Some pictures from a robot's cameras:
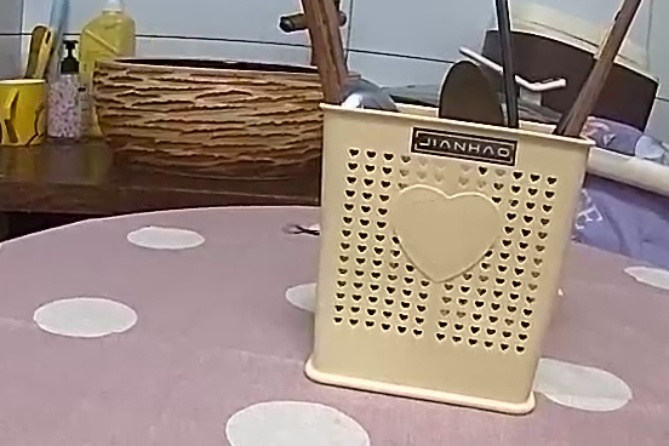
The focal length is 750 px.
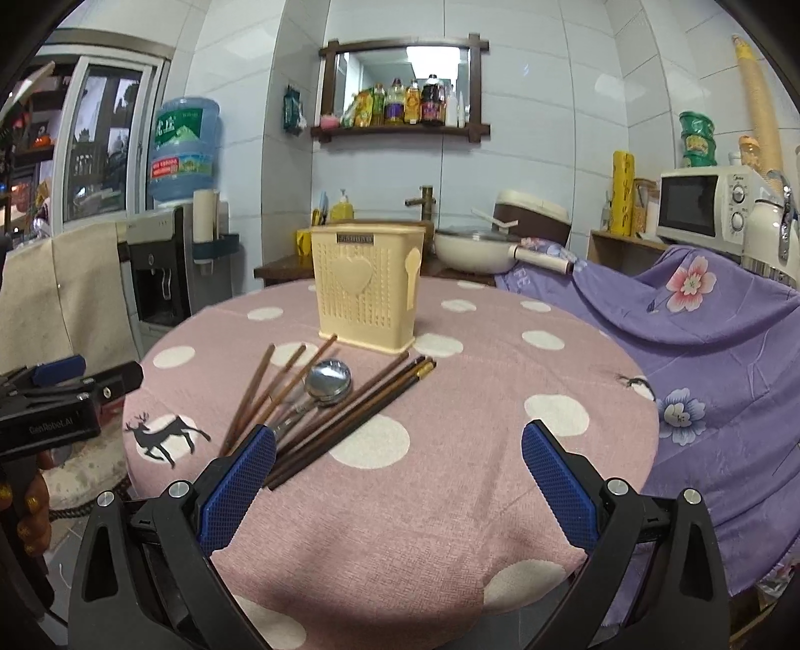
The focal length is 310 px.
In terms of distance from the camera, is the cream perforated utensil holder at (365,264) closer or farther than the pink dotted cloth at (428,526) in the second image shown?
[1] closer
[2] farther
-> [2] farther
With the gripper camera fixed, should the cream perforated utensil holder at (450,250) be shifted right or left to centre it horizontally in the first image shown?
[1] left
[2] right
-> [1] left
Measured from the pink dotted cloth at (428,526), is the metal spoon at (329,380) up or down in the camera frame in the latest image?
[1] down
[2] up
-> [2] up
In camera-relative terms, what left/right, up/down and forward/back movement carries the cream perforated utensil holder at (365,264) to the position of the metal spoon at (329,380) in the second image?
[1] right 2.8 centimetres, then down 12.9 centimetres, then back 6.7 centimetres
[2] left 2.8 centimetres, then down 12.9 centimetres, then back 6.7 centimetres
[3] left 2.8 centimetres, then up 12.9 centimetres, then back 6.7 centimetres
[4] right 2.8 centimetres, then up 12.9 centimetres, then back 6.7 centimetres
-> [2] left 2.8 centimetres, then down 12.9 centimetres, then back 6.7 centimetres
